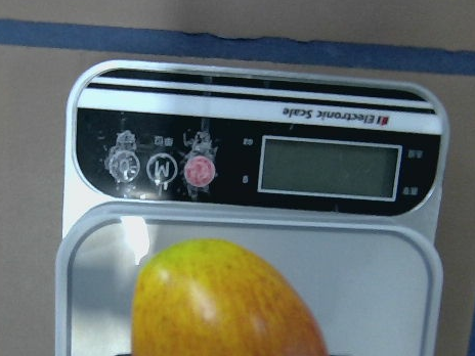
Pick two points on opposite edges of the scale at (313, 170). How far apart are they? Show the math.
Real size ≈ 13.6 cm
Edge pixels: (63, 234), (435, 250)
Size in the image = √((435 - 63)² + (250 - 234)²) = 372 px
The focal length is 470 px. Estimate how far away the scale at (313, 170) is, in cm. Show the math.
Depth = focal length × real size / size in the image = 470 × 13.6 / 372 = 17.2 cm
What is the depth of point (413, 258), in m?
0.175
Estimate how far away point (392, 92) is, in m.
0.180
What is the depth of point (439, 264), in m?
0.175
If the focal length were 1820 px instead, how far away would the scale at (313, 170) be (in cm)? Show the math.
Depth = focal length × real size / size in the image = 1820 × 13.6 / 372 = 66.5 cm
